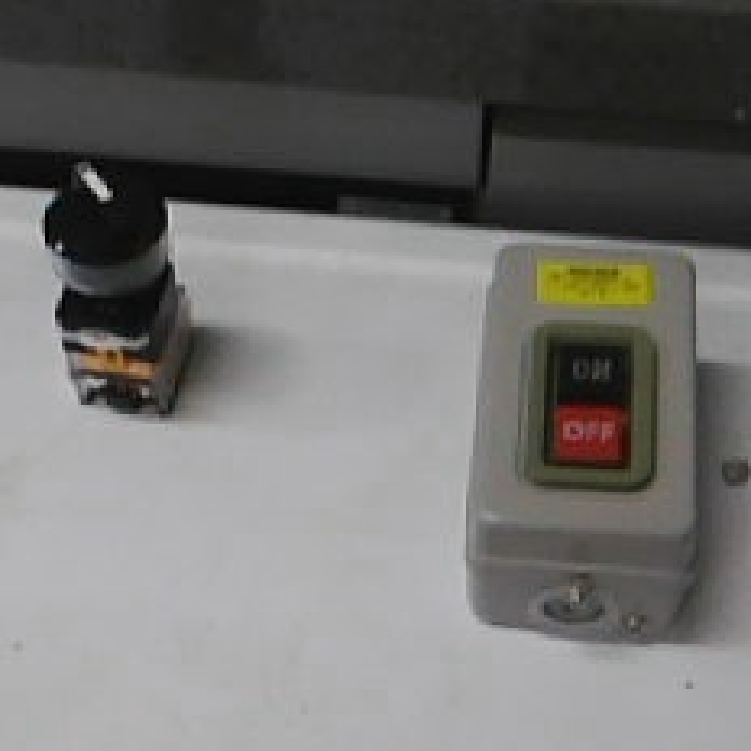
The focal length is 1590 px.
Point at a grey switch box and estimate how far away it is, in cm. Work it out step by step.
Position in the image: (587, 403)
Opposite edges: (582, 250), (582, 636)
Size in the image = 636 - 250 = 386 px
Actual size ≈ 10.8 cm
Distance from the camera = focal length × actual size / size in the image = 1590 × 10.8 / 386 = 44.5 cm
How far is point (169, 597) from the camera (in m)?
0.443
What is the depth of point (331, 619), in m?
0.437
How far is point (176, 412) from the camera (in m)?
0.482
